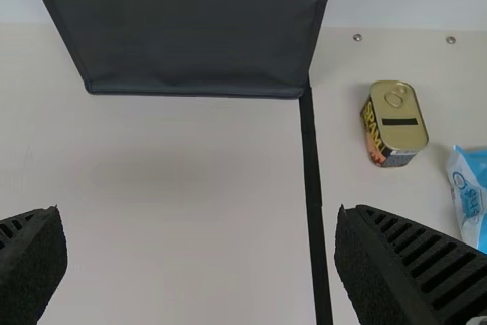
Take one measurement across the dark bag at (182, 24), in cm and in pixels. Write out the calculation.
True span ≈ 29.5 cm
Endpoints: (56, 24), (320, 24)
Span in pixels = 320 − 56 = 264 px
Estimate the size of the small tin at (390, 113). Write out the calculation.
True span ≈ 10.9 cm
Endpoints: (382, 81), (403, 165)
Span in pixels = √((403 − 382)² + (165 − 81)²) = 87 px
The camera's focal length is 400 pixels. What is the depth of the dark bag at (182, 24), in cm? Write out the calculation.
Depth = focal length × true span / span in pixels = 400 × 29.5 / 264 = 44.7 cm
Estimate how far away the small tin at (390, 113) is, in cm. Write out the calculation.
Depth = focal length × true span / span in pixels = 400 × 10.9 / 87 = 50.1 cm
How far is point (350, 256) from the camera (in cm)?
10.3
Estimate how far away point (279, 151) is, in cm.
50.5
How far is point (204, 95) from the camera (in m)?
0.538
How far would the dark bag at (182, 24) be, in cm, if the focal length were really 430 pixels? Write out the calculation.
Depth = focal length × true span / span in pixels = 430 × 29.5 / 264 = 48.0 cm
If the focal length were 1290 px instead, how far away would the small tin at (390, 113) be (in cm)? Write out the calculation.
Depth = focal length × true span / span in pixels = 1290 × 10.9 / 87 = 161.6 cm
